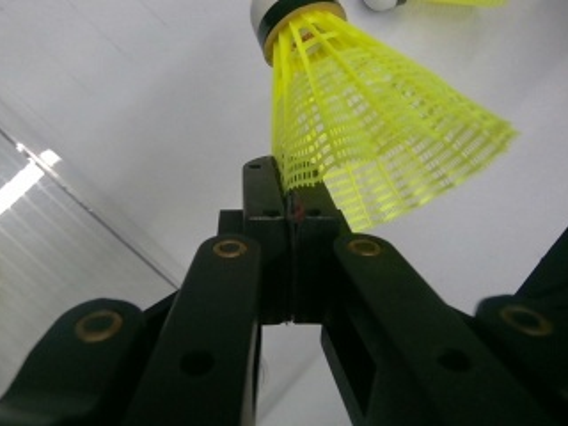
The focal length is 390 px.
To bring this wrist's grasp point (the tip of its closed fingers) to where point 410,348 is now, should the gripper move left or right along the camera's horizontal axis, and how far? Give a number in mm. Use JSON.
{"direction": "right", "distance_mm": 21}

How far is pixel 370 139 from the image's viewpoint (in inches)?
3.81

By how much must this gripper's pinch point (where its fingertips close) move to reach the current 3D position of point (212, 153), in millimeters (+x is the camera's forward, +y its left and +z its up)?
(118, 40, 31)

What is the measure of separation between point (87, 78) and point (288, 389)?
216 mm

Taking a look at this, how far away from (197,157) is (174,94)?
39 mm

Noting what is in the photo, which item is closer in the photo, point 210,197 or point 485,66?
point 210,197

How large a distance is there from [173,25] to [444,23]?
0.177m

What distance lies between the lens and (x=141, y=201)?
21.6cm

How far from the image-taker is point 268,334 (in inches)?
8.95

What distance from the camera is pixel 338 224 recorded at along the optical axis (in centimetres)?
8.9

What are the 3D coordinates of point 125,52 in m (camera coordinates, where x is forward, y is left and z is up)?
(0.219, 0.093, 0.094)

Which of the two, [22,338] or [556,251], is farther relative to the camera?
[556,251]

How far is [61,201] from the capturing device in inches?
8.14

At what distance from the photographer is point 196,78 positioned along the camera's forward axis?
0.227 m

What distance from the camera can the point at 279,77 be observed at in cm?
10.2

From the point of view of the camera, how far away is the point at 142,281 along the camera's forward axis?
0.213m

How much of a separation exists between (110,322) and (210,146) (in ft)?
0.578

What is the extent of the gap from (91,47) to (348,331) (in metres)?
0.221

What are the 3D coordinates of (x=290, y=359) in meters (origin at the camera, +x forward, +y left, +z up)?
(0.229, -0.003, -0.087)

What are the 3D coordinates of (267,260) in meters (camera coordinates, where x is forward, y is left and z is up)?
(0.087, 0.004, -0.011)

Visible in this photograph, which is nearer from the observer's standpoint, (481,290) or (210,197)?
(210,197)

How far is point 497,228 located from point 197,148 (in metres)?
0.200

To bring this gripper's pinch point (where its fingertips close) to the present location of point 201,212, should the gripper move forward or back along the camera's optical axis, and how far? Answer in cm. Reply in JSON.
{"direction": "forward", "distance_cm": 11.5}

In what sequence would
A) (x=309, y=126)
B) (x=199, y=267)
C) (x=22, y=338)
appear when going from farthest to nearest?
(x=22, y=338)
(x=309, y=126)
(x=199, y=267)

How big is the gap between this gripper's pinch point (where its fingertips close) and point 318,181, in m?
0.014

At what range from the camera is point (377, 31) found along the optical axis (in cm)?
25.3

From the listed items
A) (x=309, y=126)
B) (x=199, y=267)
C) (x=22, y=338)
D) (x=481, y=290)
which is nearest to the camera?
(x=199, y=267)
